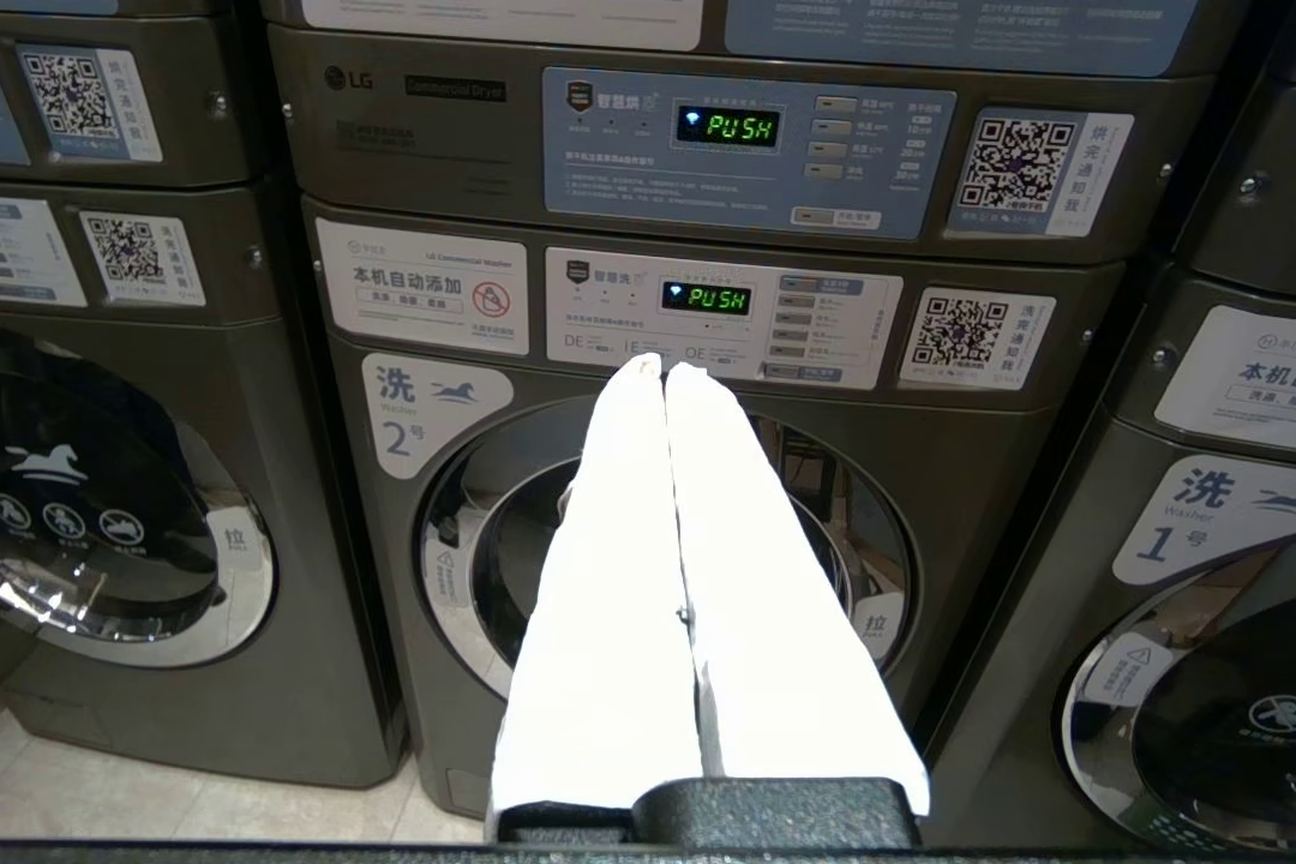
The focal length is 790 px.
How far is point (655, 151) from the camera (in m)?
0.57
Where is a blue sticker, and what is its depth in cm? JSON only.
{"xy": [1067, 37], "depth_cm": 49.6}
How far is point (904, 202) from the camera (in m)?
0.57
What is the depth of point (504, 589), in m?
0.91
